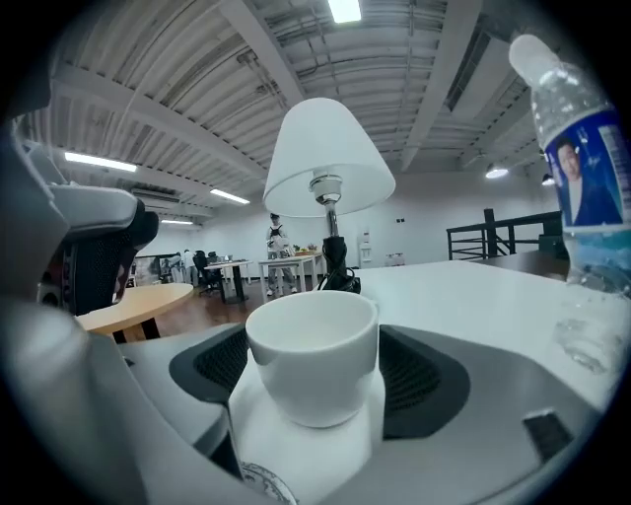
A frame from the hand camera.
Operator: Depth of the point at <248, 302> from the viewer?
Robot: 7.8 ft
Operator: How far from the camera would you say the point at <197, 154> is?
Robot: 6.6 ft
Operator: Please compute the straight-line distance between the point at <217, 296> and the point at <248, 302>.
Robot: 3.5 ft
